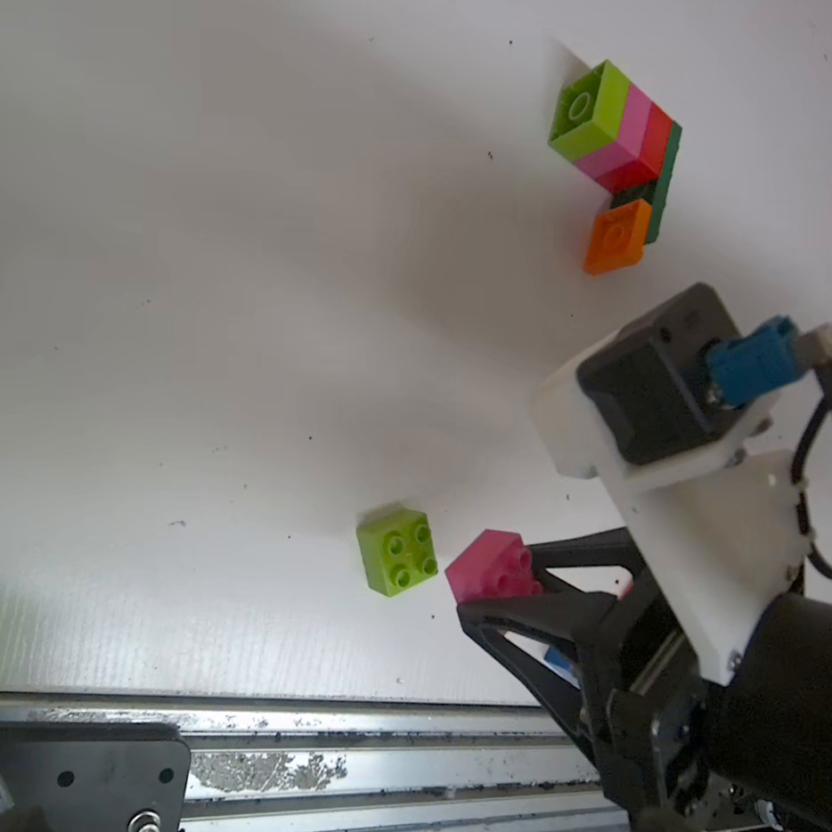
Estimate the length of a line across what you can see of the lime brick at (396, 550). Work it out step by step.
Actual span ≈ 3.5 cm
Edge pixels: (362, 559), (432, 541)
Span in pixels = √((432 − 362)² + (559 − 541)²) = 72 px
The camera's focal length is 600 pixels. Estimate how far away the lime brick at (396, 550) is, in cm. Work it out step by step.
Distance from the camera = focal length × actual span ÷ span in pixels = 600 × 3.5 ÷ 72 = 29.2 cm
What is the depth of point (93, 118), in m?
0.230
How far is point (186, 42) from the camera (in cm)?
24.3
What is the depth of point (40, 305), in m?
0.228
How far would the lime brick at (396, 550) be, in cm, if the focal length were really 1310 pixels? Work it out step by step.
Distance from the camera = focal length × actual span ÷ span in pixels = 1310 × 3.5 ÷ 72 = 63.7 cm
